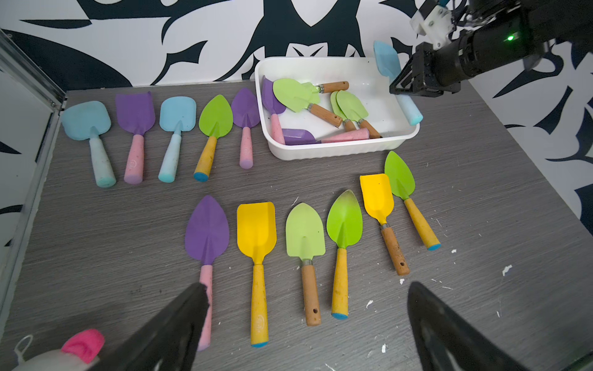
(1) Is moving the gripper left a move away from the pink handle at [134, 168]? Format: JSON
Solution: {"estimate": false}
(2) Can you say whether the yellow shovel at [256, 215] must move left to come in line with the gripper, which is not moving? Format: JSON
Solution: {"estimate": false}
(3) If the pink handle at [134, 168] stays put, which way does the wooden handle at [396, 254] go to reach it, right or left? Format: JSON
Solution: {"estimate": "left"}
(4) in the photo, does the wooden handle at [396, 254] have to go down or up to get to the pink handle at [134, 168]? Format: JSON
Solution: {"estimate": "up"}
